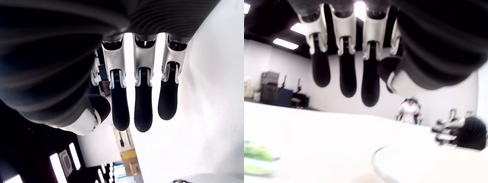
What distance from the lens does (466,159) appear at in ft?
0.546

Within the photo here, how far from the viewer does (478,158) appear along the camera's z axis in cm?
15.8
